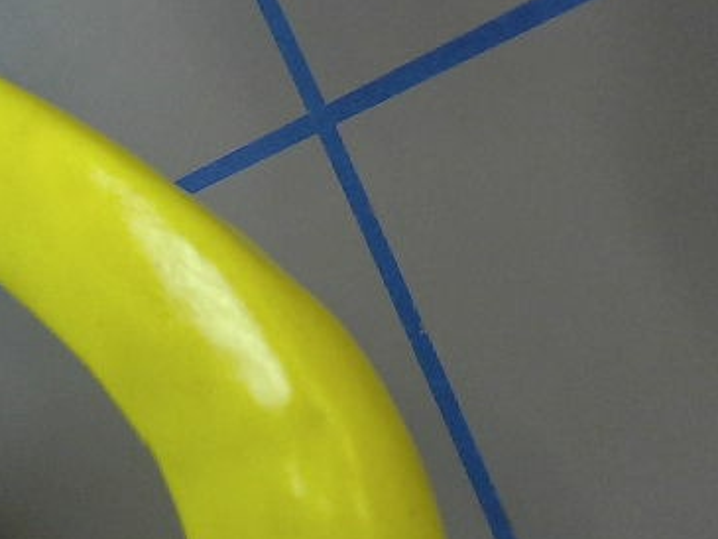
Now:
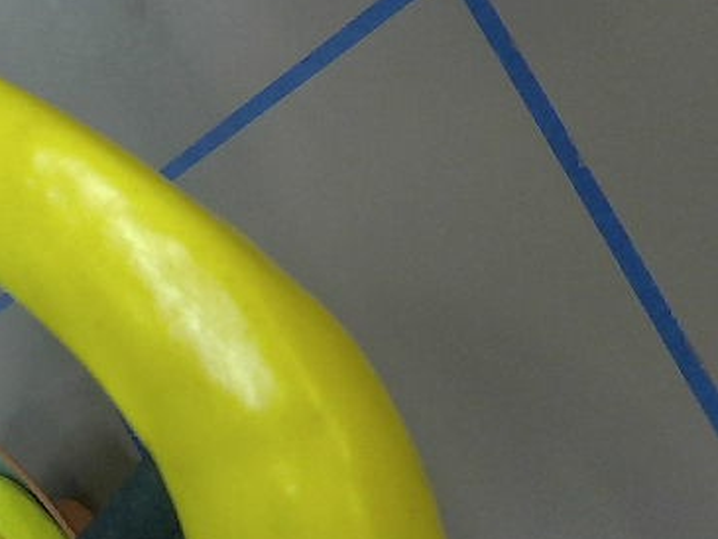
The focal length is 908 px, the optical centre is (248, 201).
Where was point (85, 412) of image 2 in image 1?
out of view
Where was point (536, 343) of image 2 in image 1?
hidden
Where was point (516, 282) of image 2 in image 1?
hidden
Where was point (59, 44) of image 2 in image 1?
out of view
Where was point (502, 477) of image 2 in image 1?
out of view
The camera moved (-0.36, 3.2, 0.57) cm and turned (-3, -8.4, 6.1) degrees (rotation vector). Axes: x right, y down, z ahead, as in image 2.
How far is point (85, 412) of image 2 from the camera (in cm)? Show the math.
Same point in image 1: out of view, so can't triangulate
Estimated depth ≈ 69.7 cm
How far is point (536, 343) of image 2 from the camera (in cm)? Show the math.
Same point in image 1: hidden, so can't triangulate
Estimated depth ≈ 42.1 cm
